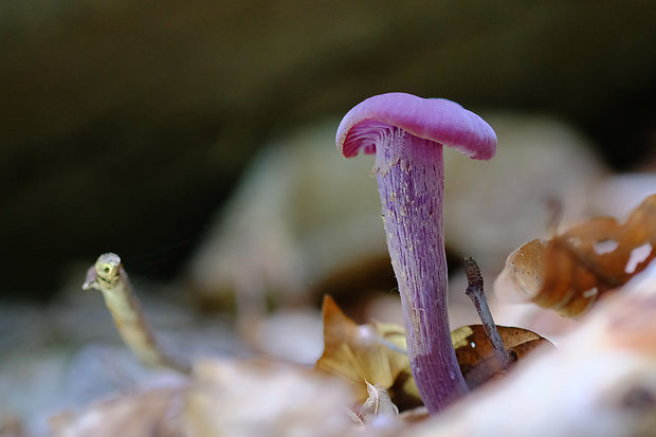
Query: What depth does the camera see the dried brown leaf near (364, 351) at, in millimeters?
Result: 185 mm
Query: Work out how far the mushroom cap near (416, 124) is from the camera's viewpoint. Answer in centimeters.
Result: 14.4 cm
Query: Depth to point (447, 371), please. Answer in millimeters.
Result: 158 mm
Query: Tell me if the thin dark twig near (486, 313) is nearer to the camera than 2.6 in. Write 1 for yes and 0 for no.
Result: 0
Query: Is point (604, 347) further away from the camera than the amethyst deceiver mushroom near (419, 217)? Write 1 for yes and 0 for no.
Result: 0
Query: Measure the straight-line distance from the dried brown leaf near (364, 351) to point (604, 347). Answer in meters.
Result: 0.082 m
